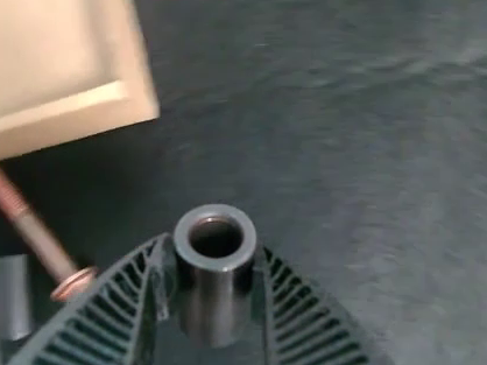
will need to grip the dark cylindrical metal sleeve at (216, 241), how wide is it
Approximately 1.7 centimeters.

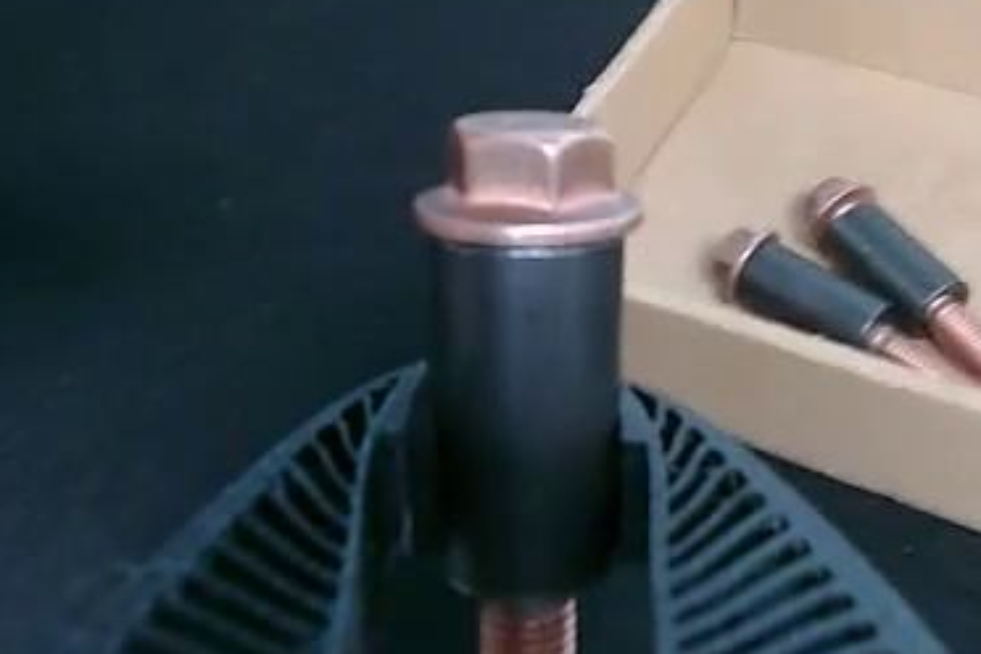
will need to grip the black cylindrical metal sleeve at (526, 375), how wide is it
Approximately 1.9 centimeters.

